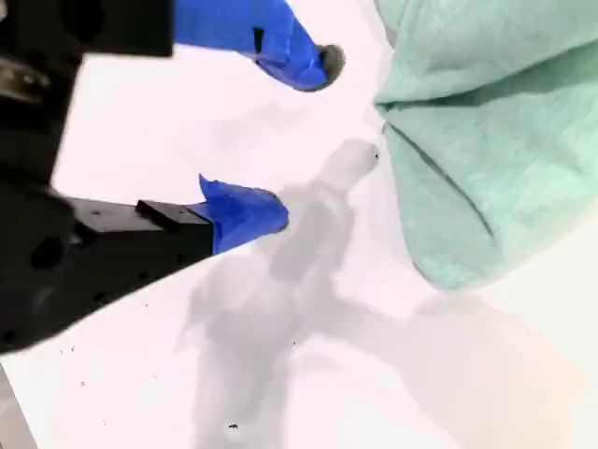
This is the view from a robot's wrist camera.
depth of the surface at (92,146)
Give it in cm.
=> Roughly 31.3 centimeters.
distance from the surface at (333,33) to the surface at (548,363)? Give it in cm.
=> Roughly 16.9 centimeters.
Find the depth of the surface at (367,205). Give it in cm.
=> Roughly 17.2 centimeters.
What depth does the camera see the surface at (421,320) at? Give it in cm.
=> Roughly 15.6 centimeters.
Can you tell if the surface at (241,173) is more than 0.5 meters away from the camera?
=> No.
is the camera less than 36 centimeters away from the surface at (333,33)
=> Yes.
